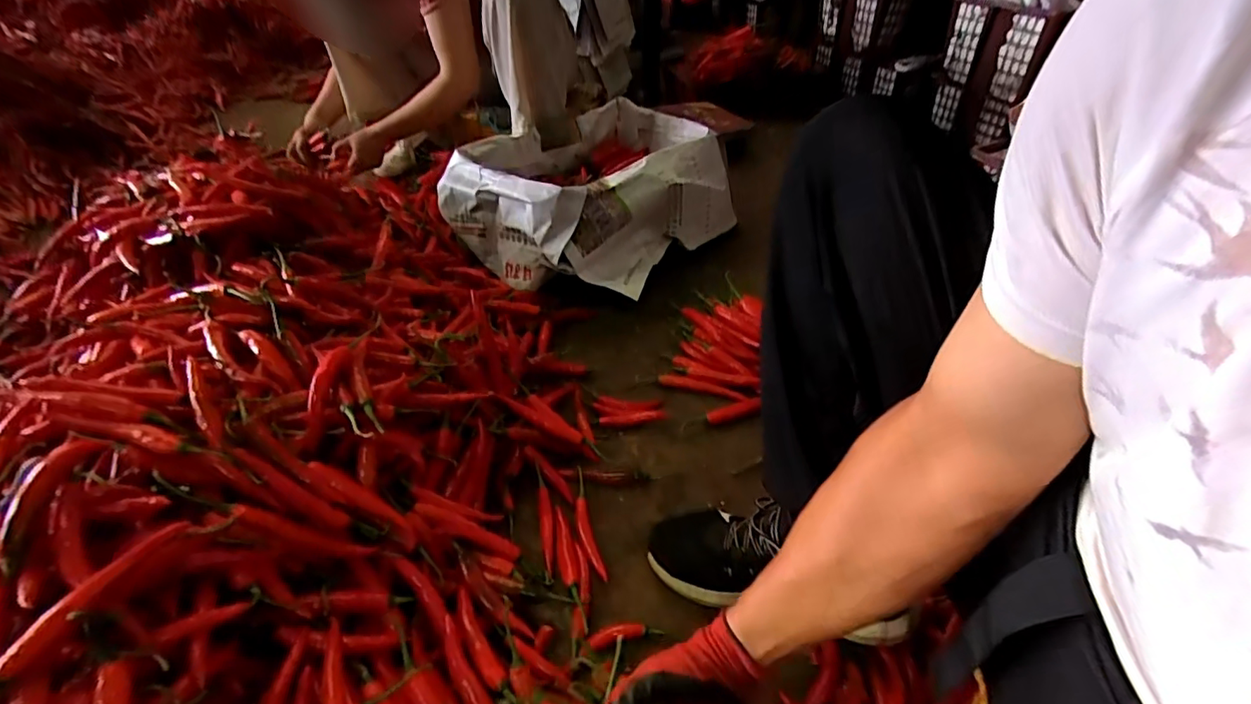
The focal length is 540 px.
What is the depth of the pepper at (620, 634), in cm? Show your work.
Edges: (591, 649), (662, 631)
Actual span ≈ 7.8 cm
Span in the image = √((662 − 591)² + (649 − 631)²) = 73 px
Depth = focal length × actual span / span in the image = 540 × 7.8 / 73 = 57.7 cm
